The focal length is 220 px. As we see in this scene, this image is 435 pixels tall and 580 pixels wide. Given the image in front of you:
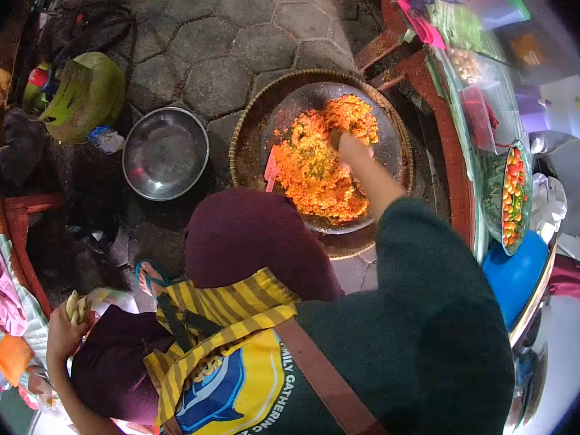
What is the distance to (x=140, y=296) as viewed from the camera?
0.57 meters

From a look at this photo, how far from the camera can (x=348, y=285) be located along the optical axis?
2.483 feet

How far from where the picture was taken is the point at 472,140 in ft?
1.18

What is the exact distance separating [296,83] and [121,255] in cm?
74.0

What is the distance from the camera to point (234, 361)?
0.616 ft

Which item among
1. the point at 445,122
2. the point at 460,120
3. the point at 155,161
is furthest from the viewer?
the point at 155,161

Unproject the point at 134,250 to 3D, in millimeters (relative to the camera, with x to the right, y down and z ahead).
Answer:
(-466, 97, 547)

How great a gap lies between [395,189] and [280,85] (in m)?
0.41

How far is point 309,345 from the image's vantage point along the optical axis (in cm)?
18.2

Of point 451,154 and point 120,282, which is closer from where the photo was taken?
point 451,154

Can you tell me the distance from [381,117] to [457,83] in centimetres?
25.8

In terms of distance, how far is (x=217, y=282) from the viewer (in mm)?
294

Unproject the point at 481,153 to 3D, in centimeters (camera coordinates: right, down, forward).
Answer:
(47.3, -15.8, 38.0)

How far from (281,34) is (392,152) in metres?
0.52

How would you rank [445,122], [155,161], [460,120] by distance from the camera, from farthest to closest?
[155,161], [445,122], [460,120]

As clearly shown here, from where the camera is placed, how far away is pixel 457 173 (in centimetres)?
41.9

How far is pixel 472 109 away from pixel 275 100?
511 mm

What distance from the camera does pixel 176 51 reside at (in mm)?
477

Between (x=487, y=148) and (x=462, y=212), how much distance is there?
174mm

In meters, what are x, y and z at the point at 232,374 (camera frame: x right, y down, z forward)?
(-0.057, 0.159, 0.179)

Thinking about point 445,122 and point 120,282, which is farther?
point 120,282

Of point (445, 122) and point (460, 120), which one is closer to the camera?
point (460, 120)

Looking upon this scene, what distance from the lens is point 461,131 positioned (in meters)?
0.36
